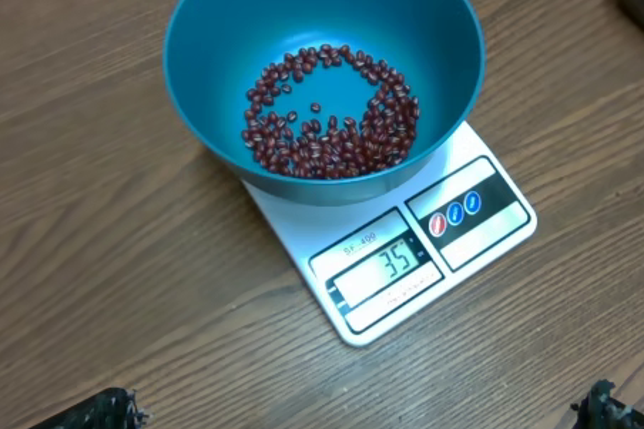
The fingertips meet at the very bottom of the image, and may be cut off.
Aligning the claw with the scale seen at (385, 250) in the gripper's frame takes 1 centimeter to the right and 6 centimeters down.
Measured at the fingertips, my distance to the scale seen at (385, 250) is 20 centimeters.
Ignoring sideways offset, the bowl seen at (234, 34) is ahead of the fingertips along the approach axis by 24 centimeters.
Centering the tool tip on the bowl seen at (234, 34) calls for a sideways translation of 8 centimeters to the left.
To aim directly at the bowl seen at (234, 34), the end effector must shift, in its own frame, up.
